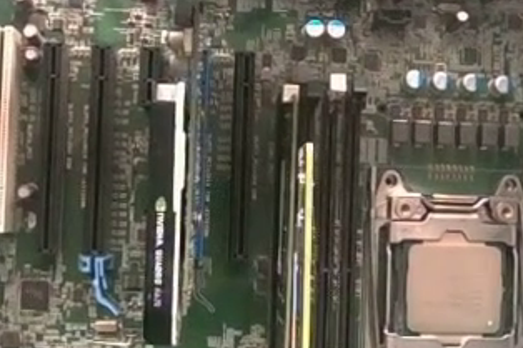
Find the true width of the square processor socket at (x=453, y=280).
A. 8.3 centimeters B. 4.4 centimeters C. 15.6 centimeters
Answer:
B. 4.4 centimeters
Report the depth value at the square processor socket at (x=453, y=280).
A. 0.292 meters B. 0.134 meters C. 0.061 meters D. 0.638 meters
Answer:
A. 0.292 meters
